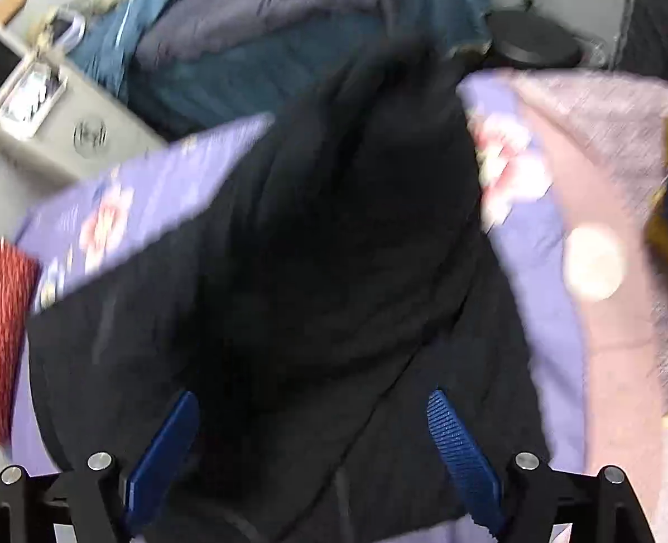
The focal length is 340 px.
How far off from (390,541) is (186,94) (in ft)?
4.911

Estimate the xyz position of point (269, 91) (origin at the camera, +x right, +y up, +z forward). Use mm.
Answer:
(-196, 583, 985)

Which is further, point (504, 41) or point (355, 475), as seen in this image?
point (504, 41)

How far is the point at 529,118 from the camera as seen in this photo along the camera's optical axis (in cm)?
31.5

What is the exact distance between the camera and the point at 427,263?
0.872 ft

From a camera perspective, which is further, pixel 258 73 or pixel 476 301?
pixel 258 73

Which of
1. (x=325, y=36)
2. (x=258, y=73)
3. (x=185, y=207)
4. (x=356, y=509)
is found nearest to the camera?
(x=356, y=509)

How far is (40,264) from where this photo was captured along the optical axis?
590mm

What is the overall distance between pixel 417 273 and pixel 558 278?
127 millimetres

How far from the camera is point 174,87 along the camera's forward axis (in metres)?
1.158

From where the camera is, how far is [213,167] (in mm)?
463

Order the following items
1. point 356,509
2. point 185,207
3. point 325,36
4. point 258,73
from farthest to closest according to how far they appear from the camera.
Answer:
1. point 258,73
2. point 325,36
3. point 185,207
4. point 356,509

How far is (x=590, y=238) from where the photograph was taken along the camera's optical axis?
0.247 metres

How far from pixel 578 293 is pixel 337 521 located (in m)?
0.280

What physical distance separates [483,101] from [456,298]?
25.1 centimetres

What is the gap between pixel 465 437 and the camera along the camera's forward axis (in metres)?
0.081

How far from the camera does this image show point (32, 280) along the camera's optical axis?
0.551 metres

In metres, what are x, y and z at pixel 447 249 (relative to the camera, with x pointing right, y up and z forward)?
(0.092, 0.019, 0.269)

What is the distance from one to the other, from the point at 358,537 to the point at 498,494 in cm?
23.6

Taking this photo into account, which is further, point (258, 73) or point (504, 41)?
point (258, 73)

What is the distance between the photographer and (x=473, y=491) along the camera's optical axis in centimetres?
7.1

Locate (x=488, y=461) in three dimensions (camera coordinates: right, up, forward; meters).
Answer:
(0.039, -0.046, 0.070)

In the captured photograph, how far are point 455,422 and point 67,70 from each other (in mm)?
1397
